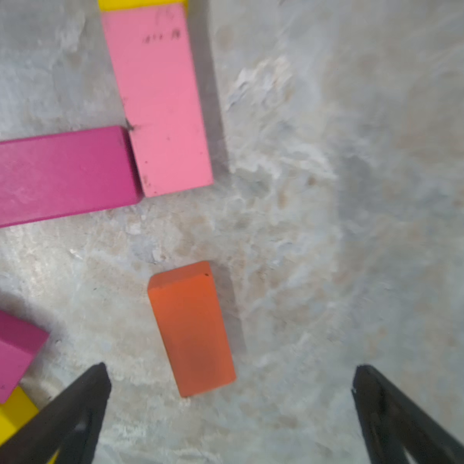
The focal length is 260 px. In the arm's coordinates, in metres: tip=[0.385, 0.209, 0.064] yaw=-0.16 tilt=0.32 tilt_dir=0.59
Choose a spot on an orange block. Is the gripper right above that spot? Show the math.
Orange block: pixel (191, 329)
Where the gripper would land: (222, 328)
Offset right in the picture ≈ -0.014 m
Offset up in the picture ≈ 0.002 m
Picture right, in the arm's axes = (cos(yaw), sin(yaw)) = (cos(-0.16), sin(-0.16)) = (0.987, -0.159)
Picture up, in the arm's axes = (-sin(yaw), cos(yaw)) = (0.159, 0.987)
Move = offset right × picture right + offset up × picture up = -0.014 × (0.987, -0.159) + 0.002 × (0.159, 0.987) = (-0.013, 0.004) m
New position = tip + move = (0.385, 0.209) + (-0.013, 0.004) = (0.372, 0.213) m
Length of the move = √((-0.013)² + 0.004²) = 0.014 m
Lined up (within 0.02 m)? 0.014 < 0.02, so yes
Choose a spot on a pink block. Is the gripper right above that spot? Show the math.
Pink block: pixel (158, 101)
Where the gripper would land: (222, 328)
Offset right in the picture ≈ -0.023 m
Offset up in the picture ≈ 0.093 m
Picture right, in the arm's axes = (cos(yaw), sin(yaw)) = (cos(-0.16), sin(-0.16)) = (0.987, -0.159)
Picture up, in the arm's axes = (-sin(yaw), cos(yaw)) = (0.159, 0.987)
Move = offset right × picture right + offset up × picture up = -0.023 × (0.987, -0.159) + 0.093 × (0.159, 0.987) = (-0.008, 0.095) m
New position = tip + move = (0.385, 0.209) + (-0.008, 0.095) = (0.377, 0.304) m
Length of the move = √((-0.008)² + 0.095²) = 0.095 m
Lined up (within 0.02 m)? 0.095 ≥ 0.02, so no
